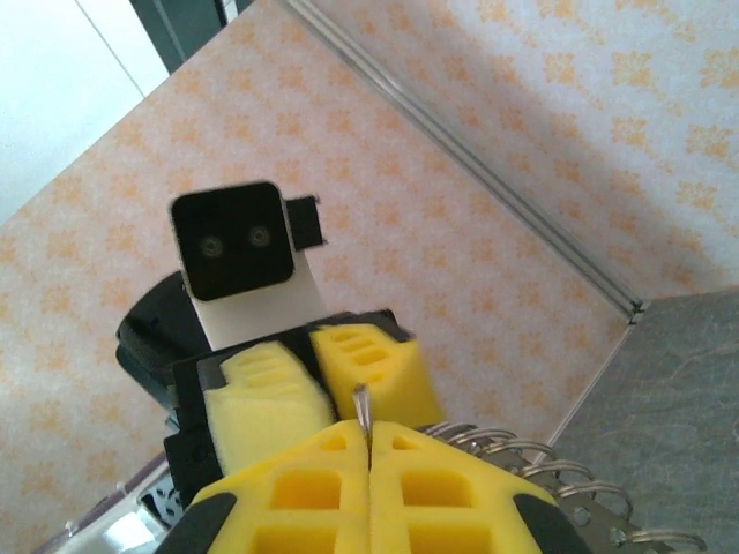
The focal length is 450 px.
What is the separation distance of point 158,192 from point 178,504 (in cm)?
64.7

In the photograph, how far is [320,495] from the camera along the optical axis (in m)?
0.073

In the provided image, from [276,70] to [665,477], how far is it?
87.5 centimetres

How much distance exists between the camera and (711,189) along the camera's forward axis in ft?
1.869

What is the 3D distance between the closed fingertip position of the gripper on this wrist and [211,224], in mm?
112

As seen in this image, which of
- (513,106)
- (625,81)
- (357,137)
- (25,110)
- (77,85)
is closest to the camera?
(625,81)

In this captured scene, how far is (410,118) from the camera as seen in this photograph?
0.870m

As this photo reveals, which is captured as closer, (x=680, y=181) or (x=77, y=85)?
(x=680, y=181)

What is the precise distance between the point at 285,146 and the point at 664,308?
72.3 cm

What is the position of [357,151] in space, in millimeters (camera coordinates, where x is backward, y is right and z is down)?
(-852, -32, -229)

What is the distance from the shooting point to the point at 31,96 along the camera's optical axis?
1.940 metres

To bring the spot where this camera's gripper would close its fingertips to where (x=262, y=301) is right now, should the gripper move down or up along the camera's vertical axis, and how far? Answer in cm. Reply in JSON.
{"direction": "up", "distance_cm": 2.4}

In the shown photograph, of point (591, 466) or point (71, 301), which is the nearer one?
point (591, 466)

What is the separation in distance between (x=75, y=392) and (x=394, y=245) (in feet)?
1.936

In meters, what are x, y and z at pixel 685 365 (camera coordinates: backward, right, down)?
(-0.621, 0.432, 0.128)

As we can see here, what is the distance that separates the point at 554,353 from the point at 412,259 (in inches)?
12.91

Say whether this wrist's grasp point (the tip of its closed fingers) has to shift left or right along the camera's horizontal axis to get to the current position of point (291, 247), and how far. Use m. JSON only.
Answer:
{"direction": "left", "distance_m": 0.034}

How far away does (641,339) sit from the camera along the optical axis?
750 mm

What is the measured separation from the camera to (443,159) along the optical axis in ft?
2.867

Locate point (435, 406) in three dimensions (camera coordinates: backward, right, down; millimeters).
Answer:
(-123, 17, 36)

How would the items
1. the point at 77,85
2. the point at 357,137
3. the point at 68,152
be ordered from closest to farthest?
the point at 357,137
the point at 77,85
the point at 68,152

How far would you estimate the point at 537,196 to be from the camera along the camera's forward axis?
2.771 feet

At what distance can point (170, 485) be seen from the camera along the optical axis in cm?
26.5

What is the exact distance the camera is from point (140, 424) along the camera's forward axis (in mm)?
736

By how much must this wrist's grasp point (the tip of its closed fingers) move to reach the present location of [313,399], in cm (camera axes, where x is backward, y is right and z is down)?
(-1.1, -1.4, -0.6)

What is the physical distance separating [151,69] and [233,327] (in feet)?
9.235

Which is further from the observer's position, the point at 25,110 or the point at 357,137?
the point at 25,110
